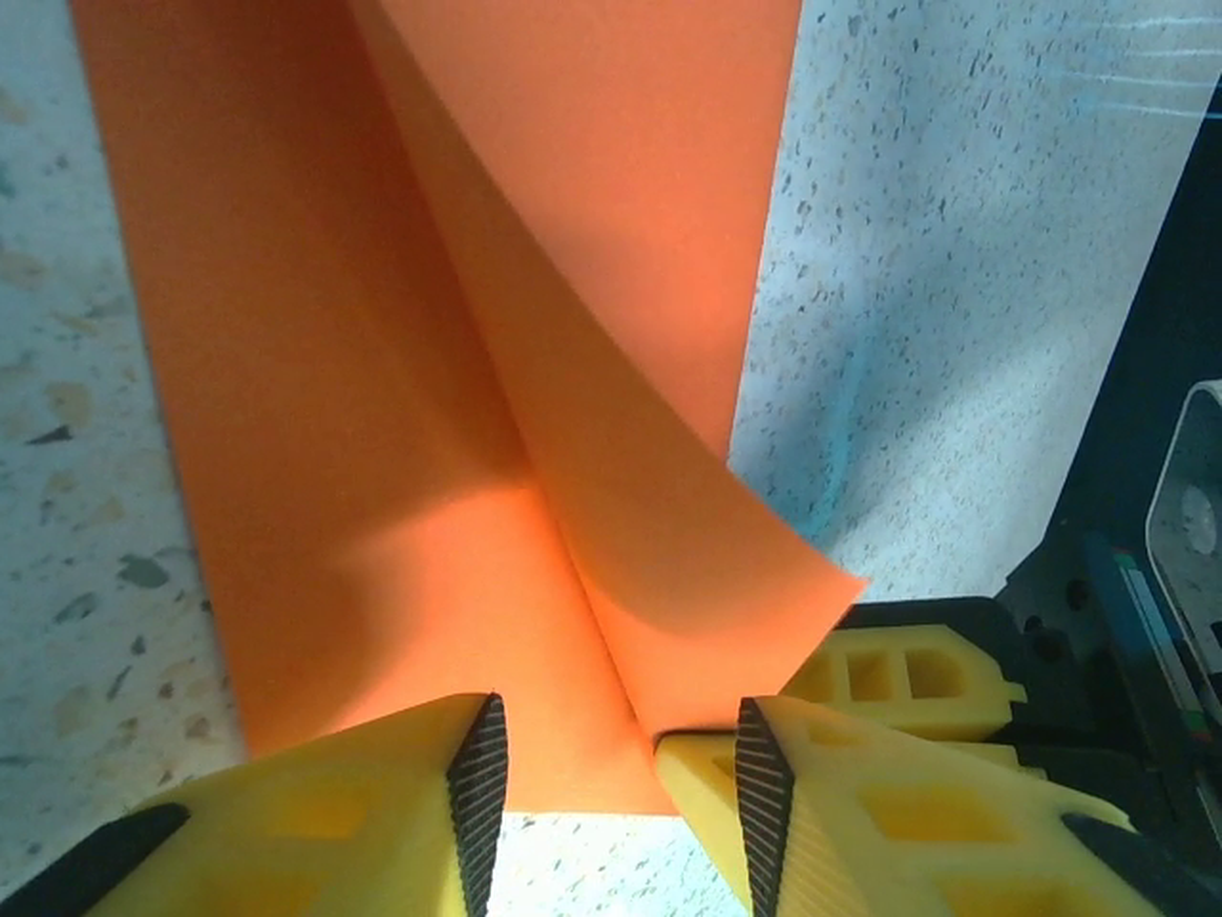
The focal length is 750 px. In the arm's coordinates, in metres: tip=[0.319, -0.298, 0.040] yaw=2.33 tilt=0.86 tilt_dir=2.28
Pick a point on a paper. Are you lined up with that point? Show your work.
Paper: pixel (384, 344)
Where the gripper would land if lowered vertically: (474, 627)
Gap right in the image ≈ -0.007 m
Gap up in the image ≈ 0.045 m
Image right, in the arm's axes = (cos(yaw), sin(yaw)) = (cos(2.33), sin(2.33)) = (-0.688, 0.725)
Image up, in the arm's axes = (-sin(yaw), cos(yaw)) = (-0.725, -0.688)
Move = gap right · image right + gap up · image up = -0.007 · (-0.688, 0.725) + 0.045 · (-0.725, -0.688) = (-0.028, -0.036) m
New position = tip + move = (0.319, -0.298) + (-0.028, -0.036) = (0.291, -0.334) m
Distance to move = √((-0.028)² + (-0.036)²) = 0.046 m
Lined up (within 0.02 m)? 0.046 ≥ 0.02, so no
